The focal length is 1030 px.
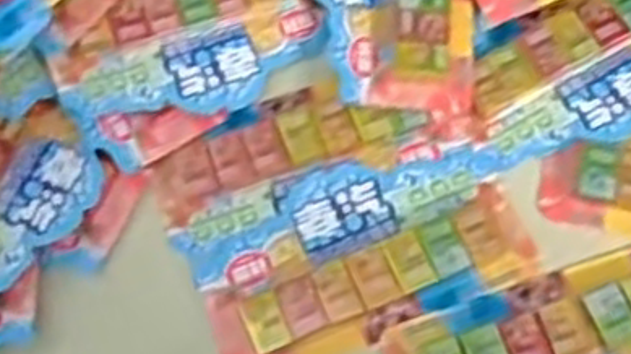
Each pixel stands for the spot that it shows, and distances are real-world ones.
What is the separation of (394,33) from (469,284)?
0.121m

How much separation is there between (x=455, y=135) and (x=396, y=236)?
0.060 m

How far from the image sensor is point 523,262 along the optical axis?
0.469 meters

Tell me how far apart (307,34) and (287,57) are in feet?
0.054

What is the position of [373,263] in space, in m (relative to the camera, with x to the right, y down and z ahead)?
(0.025, 0.038, 0.459)

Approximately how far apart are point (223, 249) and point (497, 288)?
12.3cm

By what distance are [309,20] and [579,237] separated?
0.537ft

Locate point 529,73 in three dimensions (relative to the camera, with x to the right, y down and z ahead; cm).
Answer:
(10.1, -4.9, 48.9)

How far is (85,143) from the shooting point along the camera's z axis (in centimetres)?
46.7

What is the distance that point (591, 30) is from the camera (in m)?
0.498

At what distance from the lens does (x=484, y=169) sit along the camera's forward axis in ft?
1.583

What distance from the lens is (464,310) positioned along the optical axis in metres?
0.457

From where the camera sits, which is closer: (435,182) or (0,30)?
(0,30)

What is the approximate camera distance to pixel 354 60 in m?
0.486

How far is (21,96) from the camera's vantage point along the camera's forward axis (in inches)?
18.13

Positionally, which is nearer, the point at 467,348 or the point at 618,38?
the point at 467,348

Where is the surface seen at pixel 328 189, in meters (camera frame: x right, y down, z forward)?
(0.006, 0.005, 0.477)

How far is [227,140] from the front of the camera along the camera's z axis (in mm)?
479

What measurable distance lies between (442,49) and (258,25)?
8.9cm

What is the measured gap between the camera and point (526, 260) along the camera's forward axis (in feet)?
1.539

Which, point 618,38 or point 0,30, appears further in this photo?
point 618,38
